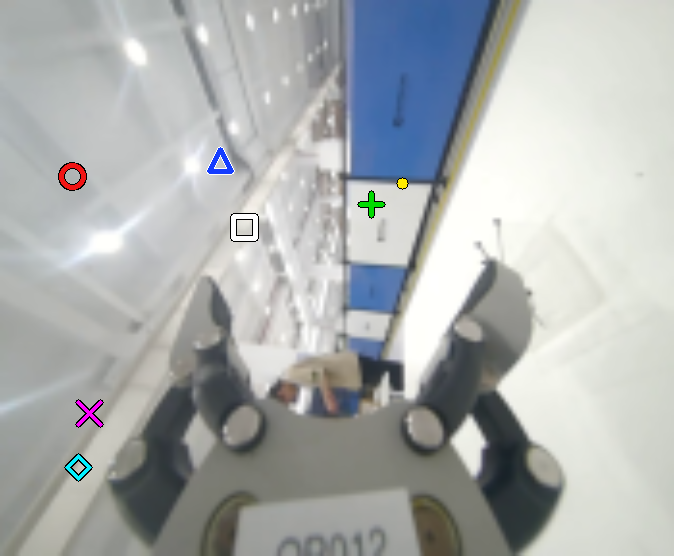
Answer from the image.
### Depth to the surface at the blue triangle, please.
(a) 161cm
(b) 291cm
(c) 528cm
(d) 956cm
c

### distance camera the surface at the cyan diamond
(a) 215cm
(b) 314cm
b

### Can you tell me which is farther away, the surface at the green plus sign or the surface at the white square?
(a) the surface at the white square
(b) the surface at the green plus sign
a

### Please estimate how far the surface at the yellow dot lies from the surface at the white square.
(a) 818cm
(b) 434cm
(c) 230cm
b

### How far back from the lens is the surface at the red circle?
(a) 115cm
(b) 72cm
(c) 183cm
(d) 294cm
d

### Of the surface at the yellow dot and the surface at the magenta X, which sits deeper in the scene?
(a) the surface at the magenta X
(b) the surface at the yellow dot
a

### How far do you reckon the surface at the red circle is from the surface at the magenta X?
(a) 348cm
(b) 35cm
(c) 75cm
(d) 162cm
a

